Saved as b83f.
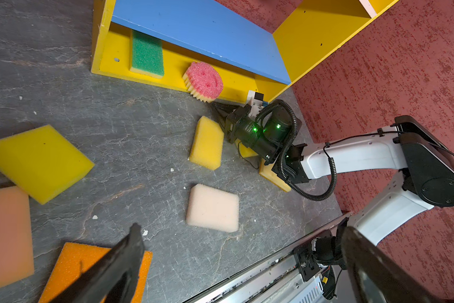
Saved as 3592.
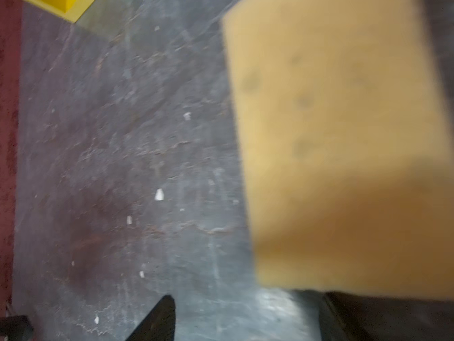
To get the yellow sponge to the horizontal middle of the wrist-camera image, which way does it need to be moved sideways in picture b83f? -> right
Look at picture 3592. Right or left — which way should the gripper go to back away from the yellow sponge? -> left
